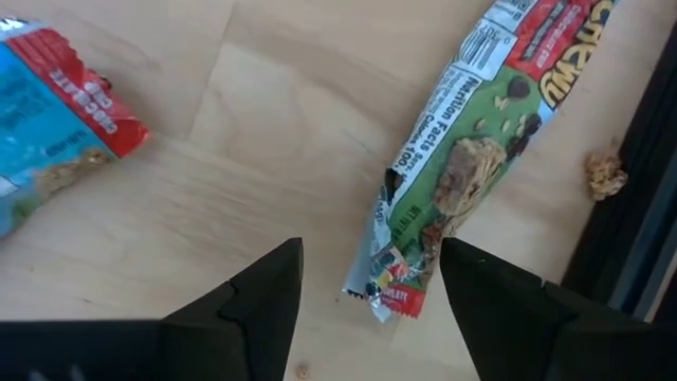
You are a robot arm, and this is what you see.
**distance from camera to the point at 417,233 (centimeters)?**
10.7 centimeters

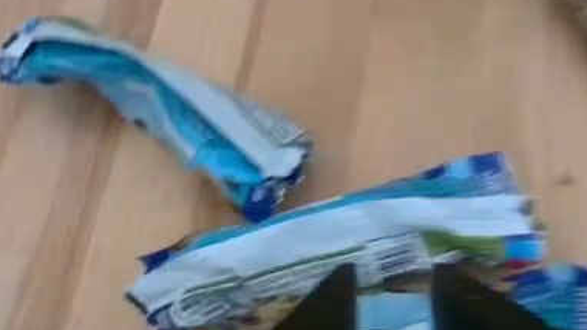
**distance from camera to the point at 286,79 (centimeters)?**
21.1 centimeters

